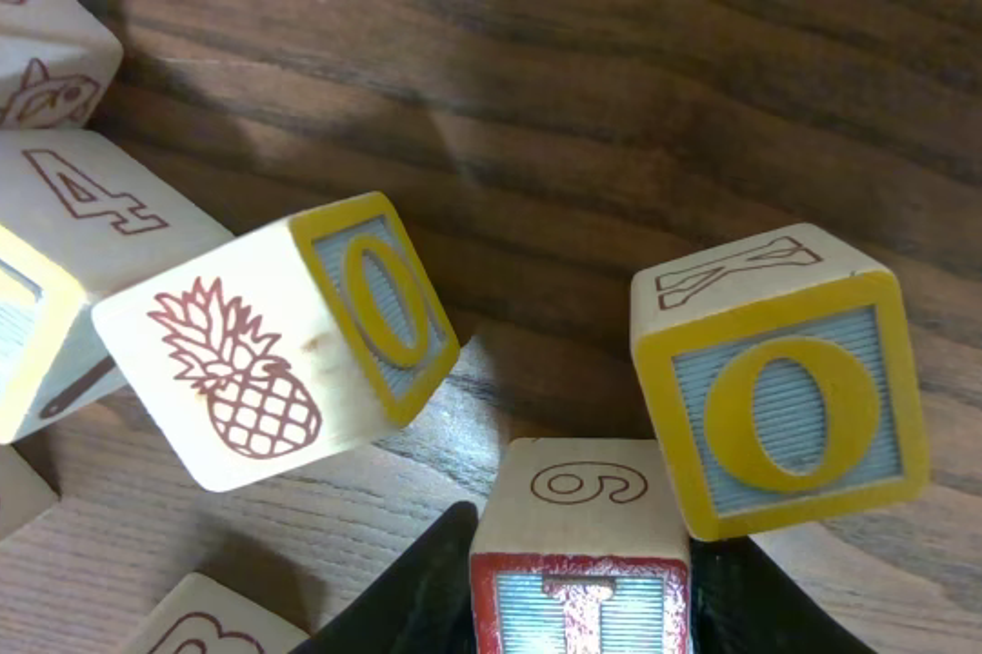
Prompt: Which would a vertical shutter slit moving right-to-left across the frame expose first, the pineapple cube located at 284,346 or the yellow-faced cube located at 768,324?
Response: The yellow-faced cube

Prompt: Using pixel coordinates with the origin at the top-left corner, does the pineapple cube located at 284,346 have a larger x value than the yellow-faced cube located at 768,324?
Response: No

